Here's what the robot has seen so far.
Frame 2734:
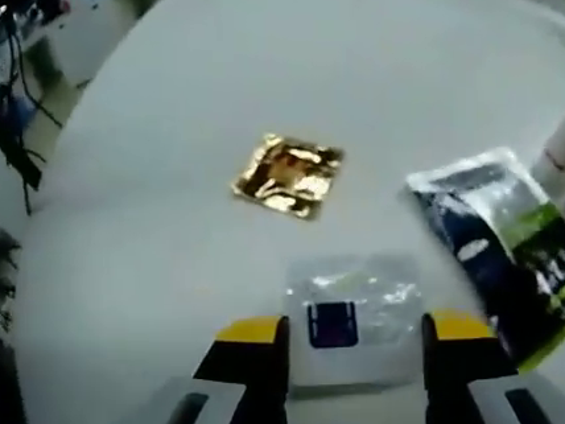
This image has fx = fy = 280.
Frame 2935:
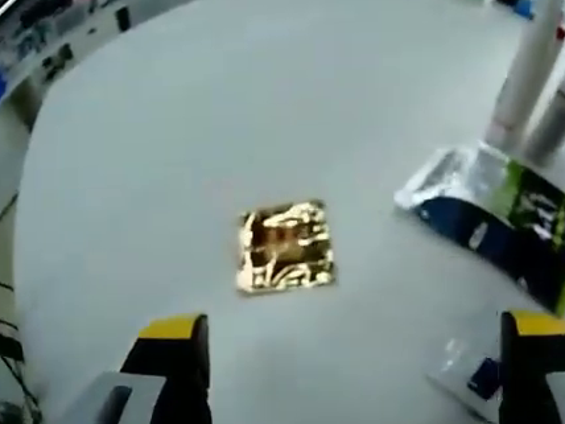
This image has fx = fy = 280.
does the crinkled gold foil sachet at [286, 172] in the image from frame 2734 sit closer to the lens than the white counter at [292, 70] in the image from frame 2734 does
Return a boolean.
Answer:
true
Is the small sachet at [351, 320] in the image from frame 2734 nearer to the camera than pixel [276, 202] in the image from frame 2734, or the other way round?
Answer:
the small sachet at [351, 320] in the image from frame 2734
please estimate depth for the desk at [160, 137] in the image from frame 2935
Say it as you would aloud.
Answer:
two hundred seventy-eight millimetres
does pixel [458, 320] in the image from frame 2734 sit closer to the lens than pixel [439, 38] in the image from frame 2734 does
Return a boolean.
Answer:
true
